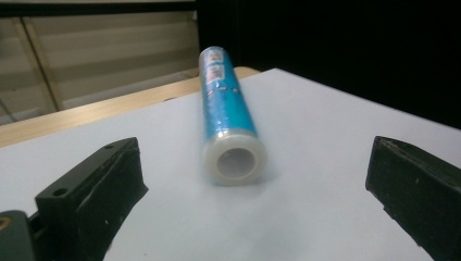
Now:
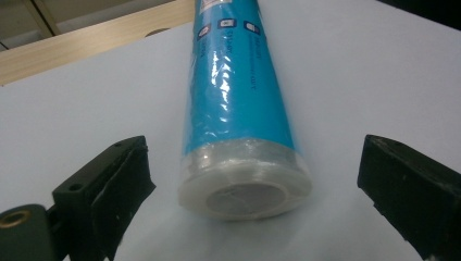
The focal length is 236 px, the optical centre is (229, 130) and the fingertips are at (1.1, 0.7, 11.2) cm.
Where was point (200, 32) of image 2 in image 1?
[208, 93]
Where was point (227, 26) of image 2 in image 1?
[222, 90]
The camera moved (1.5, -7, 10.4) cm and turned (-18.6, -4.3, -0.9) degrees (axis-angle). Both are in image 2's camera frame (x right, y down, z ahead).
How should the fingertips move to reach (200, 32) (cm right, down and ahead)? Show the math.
Match in image 1: (208, 93)
Lens distortion: small, but the shift is too small to rely on once the turn is undone
Estimated depth ≈ 15.4 cm
Right of the camera = (x - centre x) · depth / focal length = (200 - 229) · 15.4 / 236 = -1.9 cm
Down from the camera = (y - centre y) · depth / focal length = (32 - 130) · 15.4 / 236 = -6.4 cm
From the fingertips = (right, down, depth) - fingertips = (-1.9, -6.4, 15.4) - (1.1, 0.7, 11.2) = (-3.0, -7.1, 4.2) cm
Would the fingertips close on that exact spot? no
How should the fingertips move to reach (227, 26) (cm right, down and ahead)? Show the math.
Match in image 1: (222, 90)
Lens distortion: small, but the shift is too small to rely on once the turn is undone
Estimated depth ≈ 14.6 cm
Right of the camera = (x - centre x) · depth / focal length = (227 - 229) · 14.6 / 236 = -0.1 cm
Down from the camera = (y - centre y) · depth / focal length = (26 - 130) · 14.6 / 236 = -6.4 cm
From the fingertips = (right, down, depth) - fingertips = (-0.1, -6.4, 14.6) - (1.1, 0.7, 11.2) = (-1.2, -7.1, 3.4) cm
Would the fingertips close on that exact spot? no
